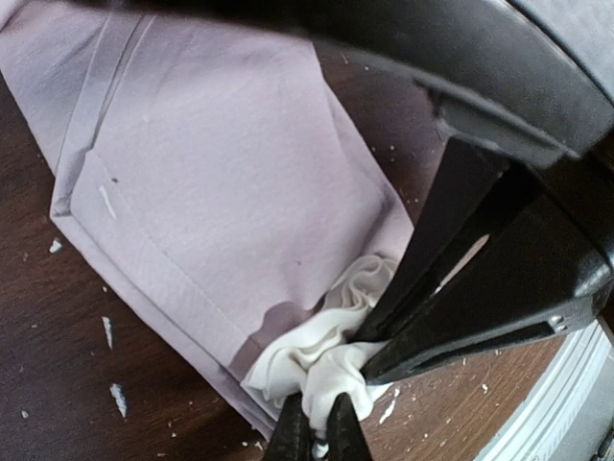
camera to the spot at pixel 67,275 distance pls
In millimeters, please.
From where the picture was taken, the spot at pixel 67,275 is about 74 millimeters away.

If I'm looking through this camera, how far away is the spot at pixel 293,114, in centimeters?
From where the picture was taken, the spot at pixel 293,114 is about 10.3 centimeters away.

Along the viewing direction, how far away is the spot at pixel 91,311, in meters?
The estimated depth of the spot at pixel 91,311 from the camera is 0.077 meters.

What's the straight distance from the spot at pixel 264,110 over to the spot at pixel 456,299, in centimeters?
The 3D distance between the spot at pixel 264,110 and the spot at pixel 456,299 comes to 8.0 centimeters.

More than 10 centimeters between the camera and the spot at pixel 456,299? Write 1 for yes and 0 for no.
0

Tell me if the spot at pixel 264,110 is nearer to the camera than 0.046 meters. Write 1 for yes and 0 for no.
0

